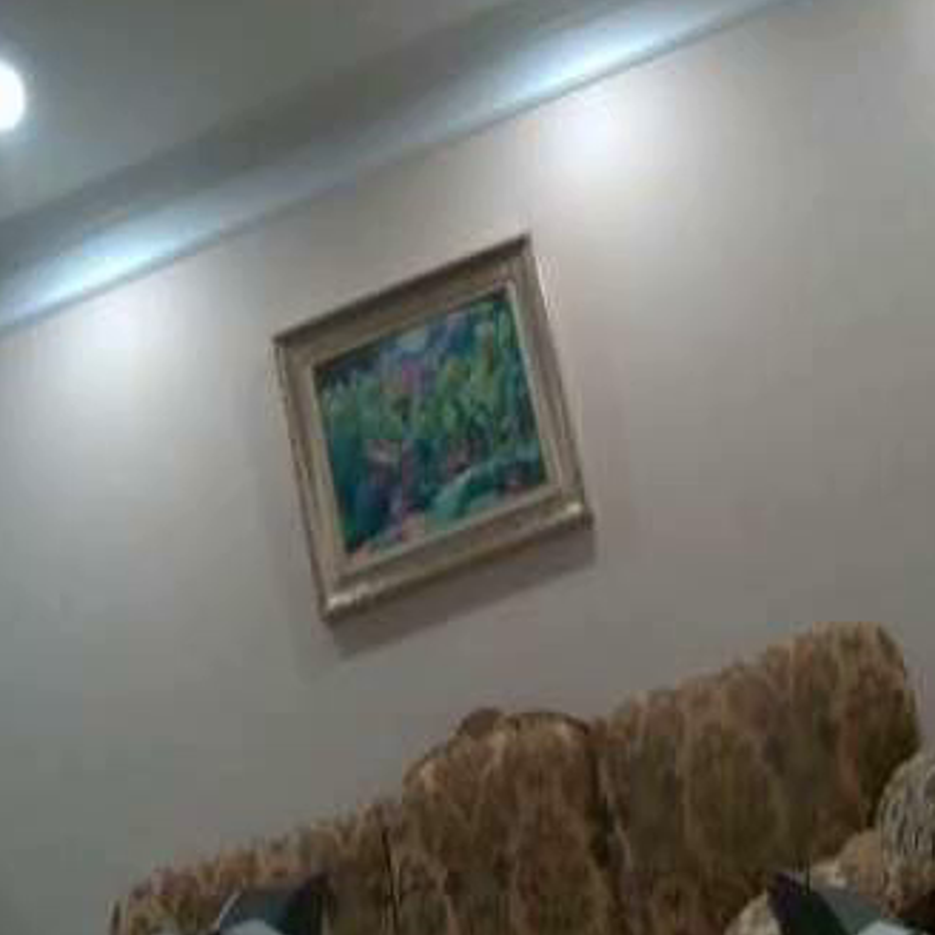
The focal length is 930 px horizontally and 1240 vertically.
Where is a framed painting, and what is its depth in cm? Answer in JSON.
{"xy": [431, 446], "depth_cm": 274.8}
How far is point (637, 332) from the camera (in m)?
2.72
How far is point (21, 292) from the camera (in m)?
2.92
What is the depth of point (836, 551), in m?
2.59
